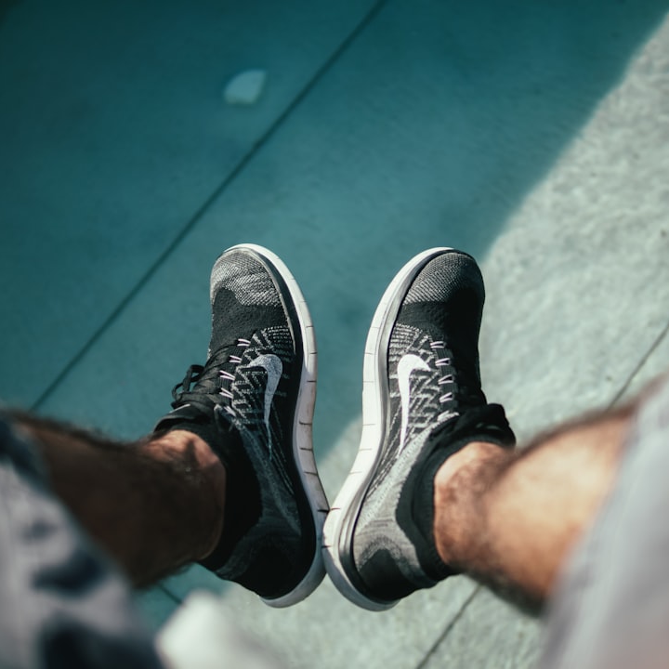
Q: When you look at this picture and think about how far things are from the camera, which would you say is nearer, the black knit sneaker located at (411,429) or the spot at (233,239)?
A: The black knit sneaker located at (411,429).
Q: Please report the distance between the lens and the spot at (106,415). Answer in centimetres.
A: Roughly 79.3 centimeters.
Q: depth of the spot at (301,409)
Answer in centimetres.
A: Roughly 73.6 centimeters.
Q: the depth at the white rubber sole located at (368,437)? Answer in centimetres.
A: Roughly 72.5 centimeters.
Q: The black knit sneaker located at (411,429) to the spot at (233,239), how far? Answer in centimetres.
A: Roughly 25.2 centimeters.
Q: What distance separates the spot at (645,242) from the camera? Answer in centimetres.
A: Roughly 77.7 centimeters.
